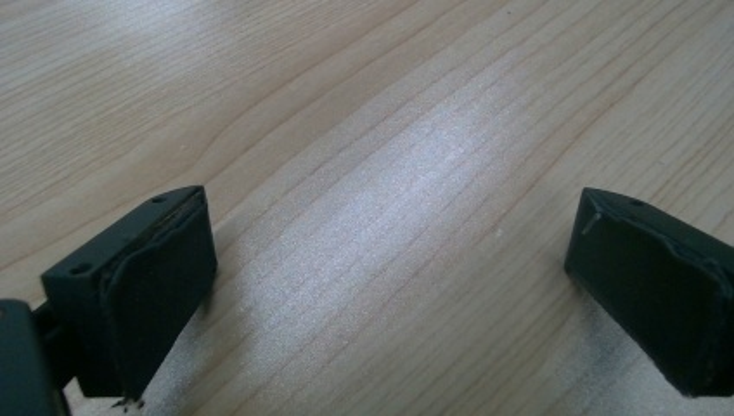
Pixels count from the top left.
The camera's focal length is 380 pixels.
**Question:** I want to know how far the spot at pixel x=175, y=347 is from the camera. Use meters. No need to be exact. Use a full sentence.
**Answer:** The spot at pixel x=175, y=347 has a depth from the camera of 0.09 m.

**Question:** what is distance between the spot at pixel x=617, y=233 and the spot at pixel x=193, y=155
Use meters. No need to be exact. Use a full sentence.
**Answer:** The real-world distance between the spot at pixel x=617, y=233 and the spot at pixel x=193, y=155 is approximately 0.11 m.

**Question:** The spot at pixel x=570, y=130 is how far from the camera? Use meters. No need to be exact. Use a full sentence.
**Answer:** From the lens, the spot at pixel x=570, y=130 is about 0.12 m away.

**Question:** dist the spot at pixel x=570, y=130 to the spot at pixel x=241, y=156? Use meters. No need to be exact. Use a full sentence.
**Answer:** A straight line from the spot at pixel x=570, y=130 to the spot at pixel x=241, y=156 would be 0.10 m long.

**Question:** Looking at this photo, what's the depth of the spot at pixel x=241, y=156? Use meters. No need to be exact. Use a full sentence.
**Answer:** The z-distance from the camera to the spot at pixel x=241, y=156 is 0.11 m.

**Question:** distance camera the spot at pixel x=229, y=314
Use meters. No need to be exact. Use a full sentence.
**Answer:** The estimated depth of the spot at pixel x=229, y=314 from the camera is 0.09 m.

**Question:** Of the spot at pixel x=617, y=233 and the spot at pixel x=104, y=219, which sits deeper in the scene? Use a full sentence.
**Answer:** Between the spot at pixel x=617, y=233 and the spot at pixel x=104, y=219, the greater distance from the camera belongs to the spot at pixel x=104, y=219.

